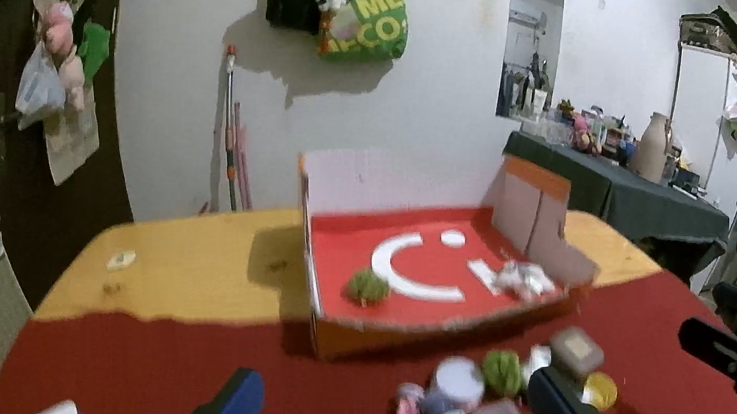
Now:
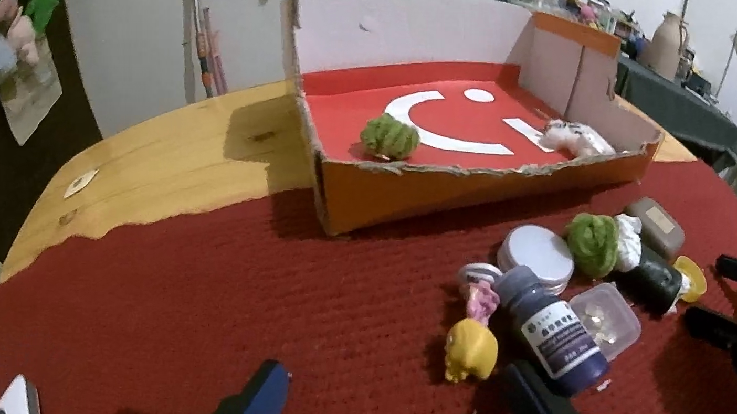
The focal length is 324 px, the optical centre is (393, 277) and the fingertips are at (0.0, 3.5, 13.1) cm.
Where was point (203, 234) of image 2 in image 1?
[229, 344]
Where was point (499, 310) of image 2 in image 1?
out of view
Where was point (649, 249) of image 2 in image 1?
[557, 373]
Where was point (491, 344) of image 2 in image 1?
out of view
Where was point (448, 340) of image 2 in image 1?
out of view
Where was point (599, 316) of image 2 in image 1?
out of view
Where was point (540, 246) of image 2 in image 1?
[460, 374]
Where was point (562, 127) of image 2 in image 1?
[512, 270]
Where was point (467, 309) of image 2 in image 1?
out of view
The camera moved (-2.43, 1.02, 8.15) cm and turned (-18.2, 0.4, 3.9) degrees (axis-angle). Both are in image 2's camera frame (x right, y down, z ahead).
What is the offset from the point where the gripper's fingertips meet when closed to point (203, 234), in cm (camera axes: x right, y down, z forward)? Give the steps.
Match in image 1: (229, 344)
Lens distortion: too large to triangulate
Depth by eye ≈ 16.3 cm
Right of the camera ≈ -11.0 cm
Down from the camera ≈ -2.5 cm
Offset = (right, down, depth) − fingertips = (-11.0, -2.5, 16.3) − (0.0, 3.5, 13.1) = (-11.0, -6.0, 3.2) cm
Between the fingers? no
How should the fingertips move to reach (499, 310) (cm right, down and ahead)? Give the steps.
Match in image 1: out of view, so can't triangulate
Depth by eye ≈ 13.8 cm
Right of the camera ≈ 4.7 cm
Down from the camera ≈ 1.5 cm
Offset = (right, down, depth) − fingertips = (4.7, 1.5, 13.8) − (0.0, 3.5, 13.1) = (4.7, -2.0, 0.7) cm
Between the fingers? maybe
